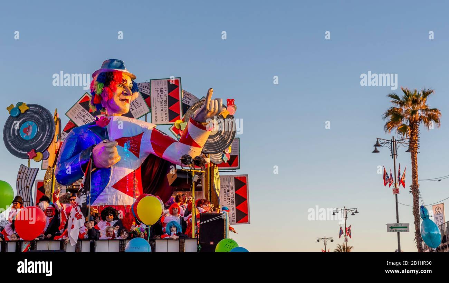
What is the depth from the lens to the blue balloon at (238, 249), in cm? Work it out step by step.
Edge pixels: (229, 251), (248, 251)
Physical size parallel to the image plane ≈ 29.5 cm
Size in pixels = 248 − 229 = 19 px
Focal length ≈ 570 px
Distance = focal length × physical size ÷ size in pixels = 570 × 29.5 ÷ 19 = 885.0 cm
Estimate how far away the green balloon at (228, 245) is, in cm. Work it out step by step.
Edge pixels: (216, 245), (238, 245)
Physical size parallel to the image plane ≈ 38.3 cm
Size in pixels = 238 − 216 = 22 px
Distance = focal length × physical size ÷ size in pixels = 570 × 38.3 ÷ 22 = 992.3 cm
